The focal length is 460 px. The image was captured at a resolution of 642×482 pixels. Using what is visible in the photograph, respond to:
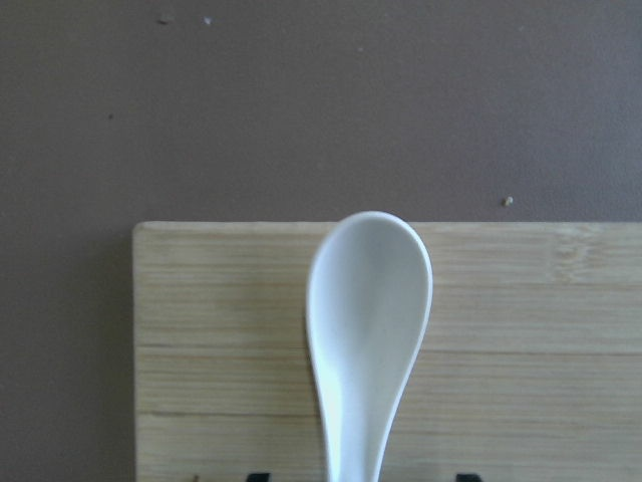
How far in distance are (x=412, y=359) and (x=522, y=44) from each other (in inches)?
4.51

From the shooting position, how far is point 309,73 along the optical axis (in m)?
0.165

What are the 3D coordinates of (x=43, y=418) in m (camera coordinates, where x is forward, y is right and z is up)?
(0.175, -0.106, -0.068)

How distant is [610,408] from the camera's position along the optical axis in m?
0.148

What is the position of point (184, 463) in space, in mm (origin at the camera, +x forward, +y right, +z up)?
(155, -46, -75)

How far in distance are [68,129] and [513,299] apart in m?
0.167

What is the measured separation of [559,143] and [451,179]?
39 millimetres

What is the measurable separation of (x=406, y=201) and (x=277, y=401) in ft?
0.268

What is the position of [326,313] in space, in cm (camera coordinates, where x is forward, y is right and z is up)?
(14.1, 0.1, -2.3)

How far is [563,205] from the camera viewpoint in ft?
0.535

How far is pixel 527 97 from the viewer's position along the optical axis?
16.2 cm

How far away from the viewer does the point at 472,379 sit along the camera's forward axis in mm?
150

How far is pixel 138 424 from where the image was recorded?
15.6 centimetres

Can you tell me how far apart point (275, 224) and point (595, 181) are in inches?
4.43

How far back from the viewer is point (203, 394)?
15.4 centimetres

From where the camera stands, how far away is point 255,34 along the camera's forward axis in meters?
0.166

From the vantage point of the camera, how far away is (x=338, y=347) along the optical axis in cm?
14.3

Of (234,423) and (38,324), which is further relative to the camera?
(38,324)

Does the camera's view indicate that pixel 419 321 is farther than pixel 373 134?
No

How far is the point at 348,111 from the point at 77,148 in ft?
0.329

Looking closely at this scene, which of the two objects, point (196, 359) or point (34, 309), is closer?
point (196, 359)
